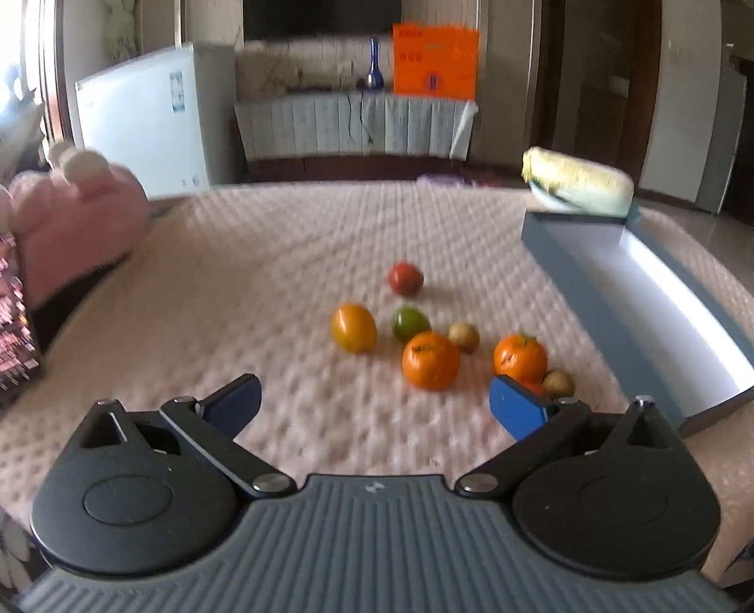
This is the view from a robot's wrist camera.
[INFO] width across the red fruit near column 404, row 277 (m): 0.03
